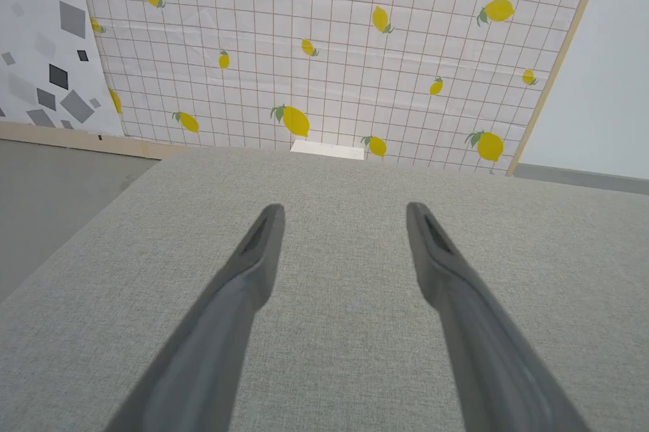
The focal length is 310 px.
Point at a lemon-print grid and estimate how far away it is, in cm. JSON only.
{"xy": [357, 86], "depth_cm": 85.8}
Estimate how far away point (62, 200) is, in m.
0.874
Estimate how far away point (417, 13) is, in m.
0.749
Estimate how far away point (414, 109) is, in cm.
87.7
